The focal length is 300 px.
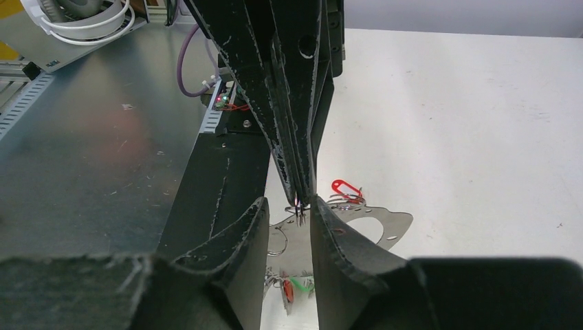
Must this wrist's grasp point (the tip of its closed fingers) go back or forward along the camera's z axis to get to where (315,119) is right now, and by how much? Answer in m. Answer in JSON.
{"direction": "forward", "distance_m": 0.032}

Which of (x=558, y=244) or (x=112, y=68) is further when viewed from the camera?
(x=112, y=68)

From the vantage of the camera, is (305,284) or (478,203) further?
(478,203)

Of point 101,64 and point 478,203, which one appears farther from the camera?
point 101,64

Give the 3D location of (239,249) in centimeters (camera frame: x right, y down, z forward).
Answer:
(-1.4, 2.3, 8.2)

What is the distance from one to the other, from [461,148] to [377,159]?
14.5cm

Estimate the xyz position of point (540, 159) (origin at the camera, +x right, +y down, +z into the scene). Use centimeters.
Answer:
(40.1, -1.2, 47.4)

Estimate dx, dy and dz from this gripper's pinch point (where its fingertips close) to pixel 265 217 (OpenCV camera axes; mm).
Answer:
(-10, 3, -29)

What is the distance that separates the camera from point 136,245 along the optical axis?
0.396 meters

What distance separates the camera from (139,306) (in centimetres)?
3.1

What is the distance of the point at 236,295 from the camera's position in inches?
2.44

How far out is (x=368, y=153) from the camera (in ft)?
1.590

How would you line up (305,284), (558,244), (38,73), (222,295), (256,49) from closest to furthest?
(222,295)
(256,49)
(305,284)
(558,244)
(38,73)

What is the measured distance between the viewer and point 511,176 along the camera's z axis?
45.5 cm

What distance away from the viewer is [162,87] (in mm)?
589

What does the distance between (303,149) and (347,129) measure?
0.376 m

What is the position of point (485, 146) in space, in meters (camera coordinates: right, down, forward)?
(0.321, -0.035, 0.490)

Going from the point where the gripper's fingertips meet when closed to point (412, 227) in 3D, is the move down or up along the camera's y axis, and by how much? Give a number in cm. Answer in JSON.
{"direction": "down", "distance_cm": 6.5}

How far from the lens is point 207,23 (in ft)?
0.395

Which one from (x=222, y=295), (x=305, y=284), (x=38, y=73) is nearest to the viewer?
(x=222, y=295)

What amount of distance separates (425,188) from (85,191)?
0.514 m

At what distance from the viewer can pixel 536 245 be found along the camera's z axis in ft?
1.280

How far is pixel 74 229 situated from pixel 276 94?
0.415 meters

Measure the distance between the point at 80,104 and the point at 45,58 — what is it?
0.166 m

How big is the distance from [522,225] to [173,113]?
0.585m

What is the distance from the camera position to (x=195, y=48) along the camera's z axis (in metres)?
0.668

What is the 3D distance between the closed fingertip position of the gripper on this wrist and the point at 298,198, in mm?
20
